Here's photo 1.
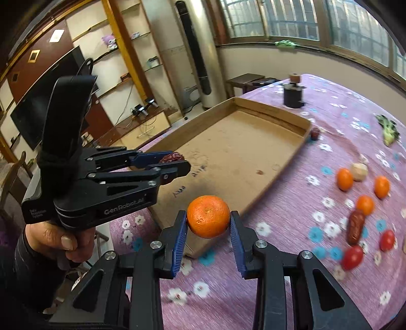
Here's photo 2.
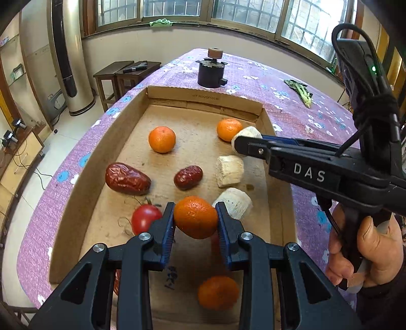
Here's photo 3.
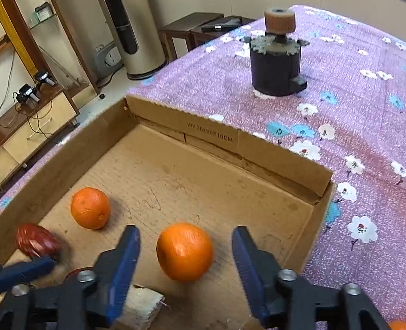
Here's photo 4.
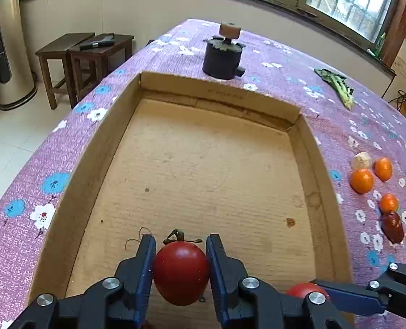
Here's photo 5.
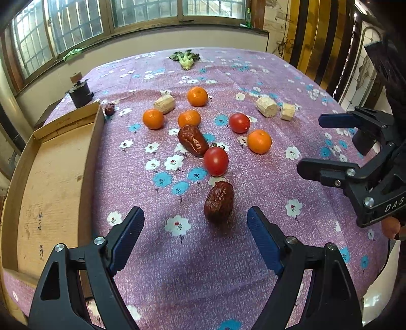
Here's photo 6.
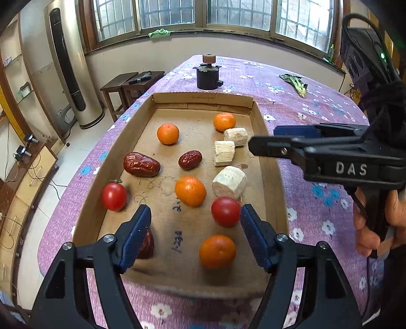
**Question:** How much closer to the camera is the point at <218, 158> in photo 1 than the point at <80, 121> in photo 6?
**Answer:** 1218mm

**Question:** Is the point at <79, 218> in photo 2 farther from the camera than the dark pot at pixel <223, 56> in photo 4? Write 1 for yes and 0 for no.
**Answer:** 0

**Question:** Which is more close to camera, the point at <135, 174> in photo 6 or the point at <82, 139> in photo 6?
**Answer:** The point at <135, 174> in photo 6

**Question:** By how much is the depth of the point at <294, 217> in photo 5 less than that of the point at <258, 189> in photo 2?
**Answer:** 31mm

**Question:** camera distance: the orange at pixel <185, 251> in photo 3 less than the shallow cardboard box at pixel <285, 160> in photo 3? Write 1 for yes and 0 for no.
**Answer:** 1

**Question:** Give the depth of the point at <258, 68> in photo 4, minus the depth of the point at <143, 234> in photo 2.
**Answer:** 342mm

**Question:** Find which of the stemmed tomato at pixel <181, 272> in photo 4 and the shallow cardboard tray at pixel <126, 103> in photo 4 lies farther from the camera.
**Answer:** The shallow cardboard tray

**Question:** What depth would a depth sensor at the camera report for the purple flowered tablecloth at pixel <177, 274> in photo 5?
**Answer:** 119mm

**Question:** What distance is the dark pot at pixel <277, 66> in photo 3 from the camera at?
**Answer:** 217mm

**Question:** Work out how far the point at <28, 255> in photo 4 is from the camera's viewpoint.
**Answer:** 113mm

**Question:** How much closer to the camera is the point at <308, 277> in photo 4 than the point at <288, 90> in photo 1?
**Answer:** 164mm

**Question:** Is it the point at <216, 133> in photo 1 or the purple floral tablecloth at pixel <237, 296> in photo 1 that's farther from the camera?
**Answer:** The point at <216, 133> in photo 1

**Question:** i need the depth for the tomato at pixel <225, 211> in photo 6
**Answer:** 144mm

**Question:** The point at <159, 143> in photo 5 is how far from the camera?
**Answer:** 215mm

